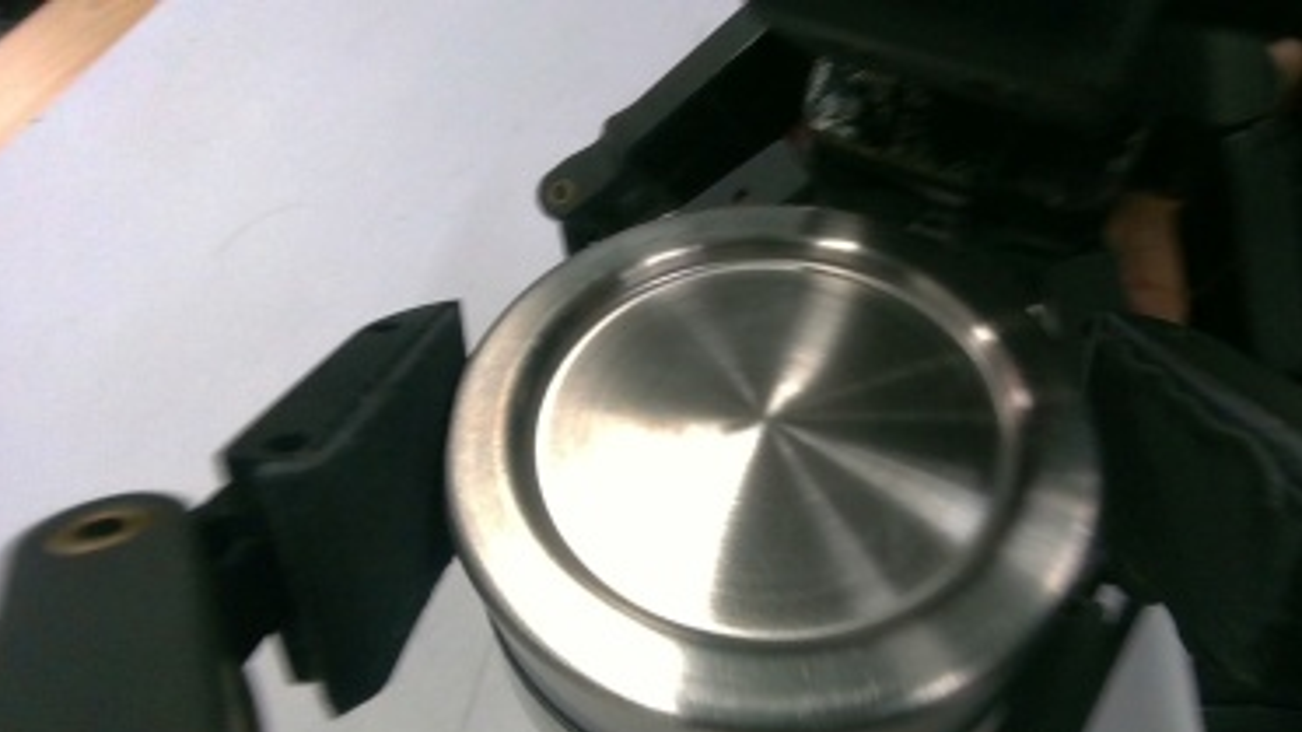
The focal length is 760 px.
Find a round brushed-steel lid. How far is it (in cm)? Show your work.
Position in the image: (771, 453)
Opposite edges: (502, 632), (1041, 349)
Apparent size = √((1041 − 502)² + (632 − 349)²) = 609 px
Real size ≈ 6.6 cm
Depth = focal length × real size ÷ apparent size = 760 × 6.6 ÷ 609 = 8.2 cm
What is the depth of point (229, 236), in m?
0.312
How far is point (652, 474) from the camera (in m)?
0.080
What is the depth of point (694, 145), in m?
0.130
